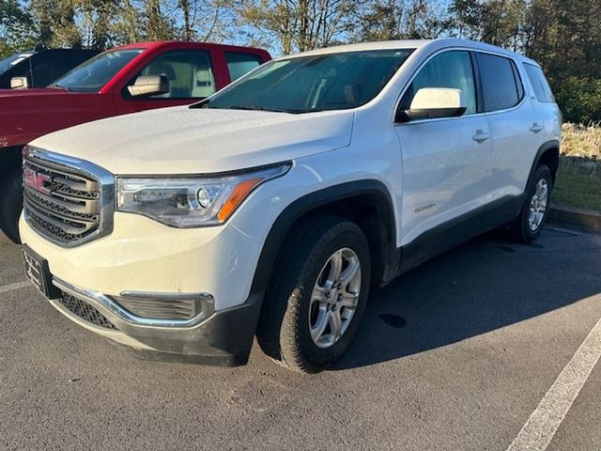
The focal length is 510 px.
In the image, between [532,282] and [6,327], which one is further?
[532,282]

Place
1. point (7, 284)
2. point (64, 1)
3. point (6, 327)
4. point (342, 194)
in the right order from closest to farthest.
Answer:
1. point (342, 194)
2. point (6, 327)
3. point (7, 284)
4. point (64, 1)

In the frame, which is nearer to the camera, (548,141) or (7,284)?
(7,284)

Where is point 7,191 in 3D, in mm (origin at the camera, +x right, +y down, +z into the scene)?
(-2411, -282, 4230)

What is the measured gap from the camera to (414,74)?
10.7 feet

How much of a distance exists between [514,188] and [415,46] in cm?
178

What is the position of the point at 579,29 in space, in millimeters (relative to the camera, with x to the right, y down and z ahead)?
(12157, -8520, 22406)

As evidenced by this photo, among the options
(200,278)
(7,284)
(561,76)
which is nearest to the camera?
(200,278)

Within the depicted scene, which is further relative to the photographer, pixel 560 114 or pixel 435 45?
pixel 560 114

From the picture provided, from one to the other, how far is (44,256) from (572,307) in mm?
3505

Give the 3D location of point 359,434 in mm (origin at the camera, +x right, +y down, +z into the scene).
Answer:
(268, 956, 2355)

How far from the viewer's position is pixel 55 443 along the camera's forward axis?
7.33 feet

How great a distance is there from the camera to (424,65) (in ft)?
11.1

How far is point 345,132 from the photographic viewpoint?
272 cm

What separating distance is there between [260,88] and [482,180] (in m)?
1.81

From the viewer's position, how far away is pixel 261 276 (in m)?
2.27

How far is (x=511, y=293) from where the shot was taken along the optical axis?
398 centimetres

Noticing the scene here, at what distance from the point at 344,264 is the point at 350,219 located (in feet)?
0.86

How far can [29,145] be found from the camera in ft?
9.57

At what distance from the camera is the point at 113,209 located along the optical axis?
221cm

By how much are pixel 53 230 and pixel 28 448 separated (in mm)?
996

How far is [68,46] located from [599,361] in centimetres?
1637

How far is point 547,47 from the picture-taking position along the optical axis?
22.6 metres
